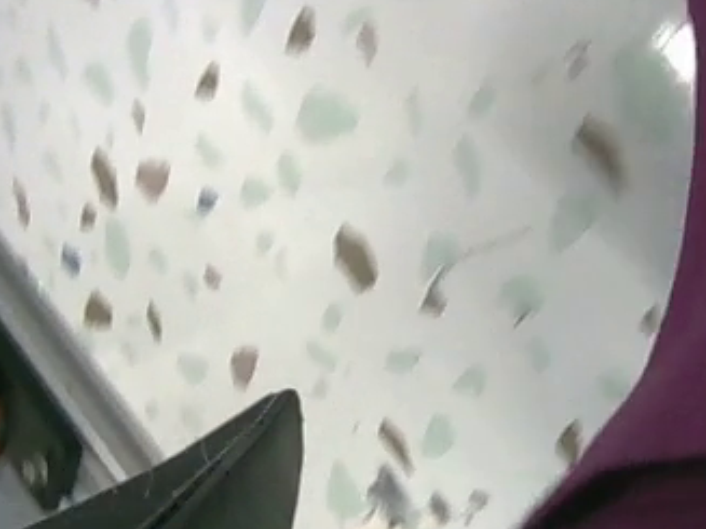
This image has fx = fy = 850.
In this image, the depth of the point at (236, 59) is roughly 10.5 inches.
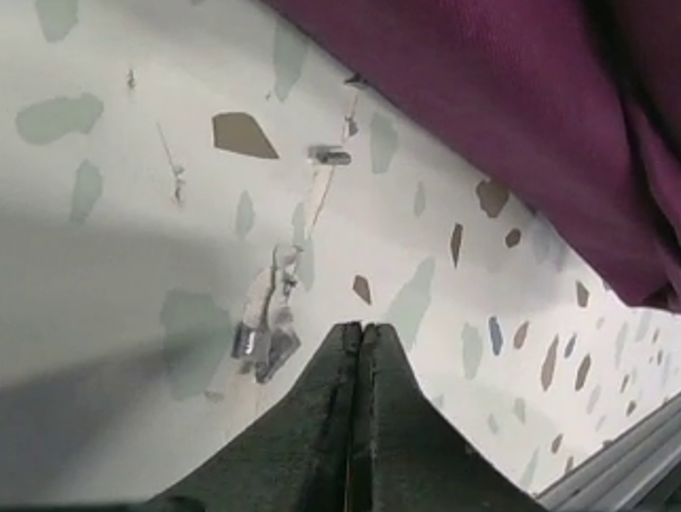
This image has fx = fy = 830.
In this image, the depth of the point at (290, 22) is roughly 6.2 inches.
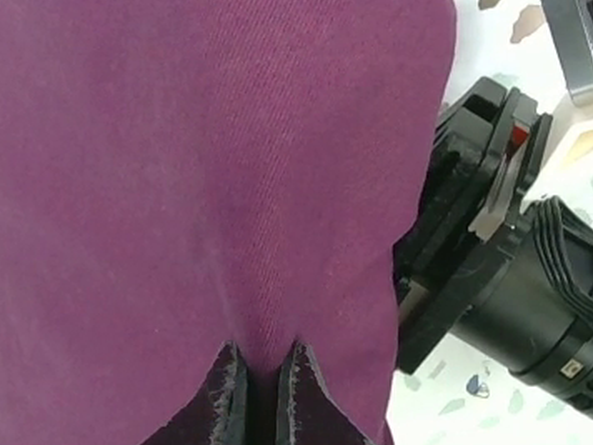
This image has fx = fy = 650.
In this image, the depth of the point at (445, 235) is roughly 7.7 inches.
